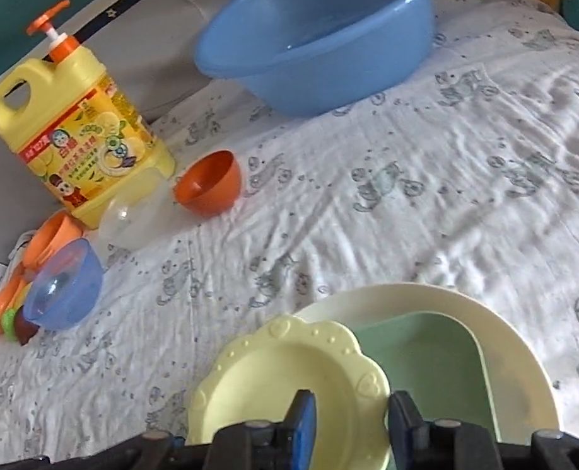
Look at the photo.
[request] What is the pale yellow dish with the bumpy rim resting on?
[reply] A larger cream-coloured plate
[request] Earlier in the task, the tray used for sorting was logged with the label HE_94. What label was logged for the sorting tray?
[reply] HE_94
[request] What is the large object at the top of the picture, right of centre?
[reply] A blue plastic basin
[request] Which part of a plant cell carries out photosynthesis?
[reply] The chloroplast
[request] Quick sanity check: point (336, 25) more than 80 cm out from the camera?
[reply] No.
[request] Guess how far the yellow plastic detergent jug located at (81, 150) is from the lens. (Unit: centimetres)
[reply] Roughly 49.8 cm.
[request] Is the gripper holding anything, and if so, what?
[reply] It isn't clear that the gripper is holding anything, though its fingers are at the pale yellow dish.
